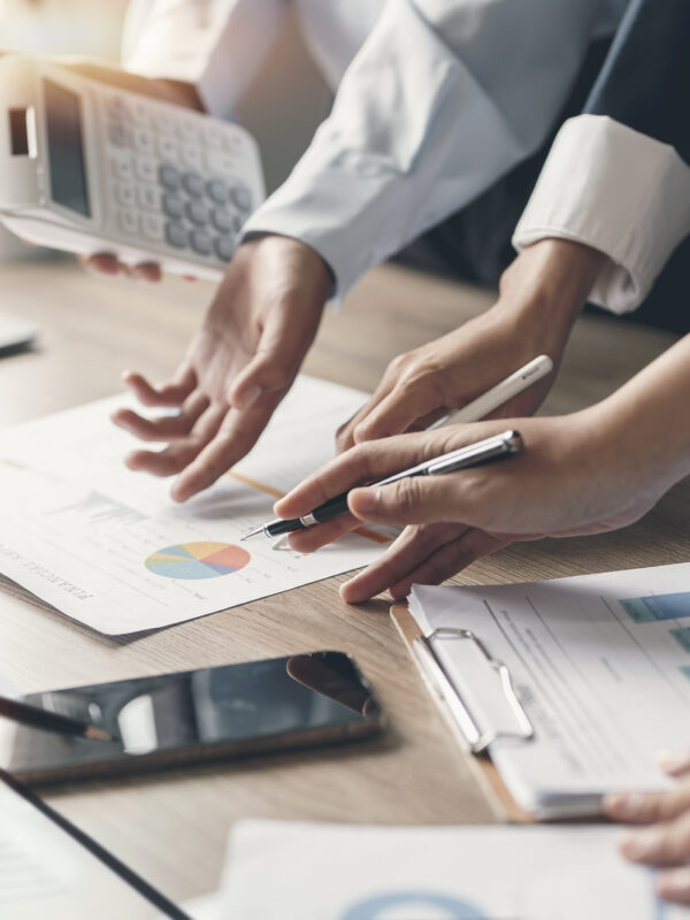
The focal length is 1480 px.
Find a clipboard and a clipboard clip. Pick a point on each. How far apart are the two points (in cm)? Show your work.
Clipboard: at (464, 711), depth ≈ 111.1 cm
Clipboard clip: at (457, 699), depth ≈ 112.4 cm
Difference across the image ≈ 0.8 cm
Depth difference = 112.4 - 111.1 = 1.3 cm
Straight-line distance = √(difference across the image² + depth difference²) = √(0.8² + 1.3²) = 1.5 cm
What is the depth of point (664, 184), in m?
1.664
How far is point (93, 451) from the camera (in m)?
1.660
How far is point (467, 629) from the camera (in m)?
1.202
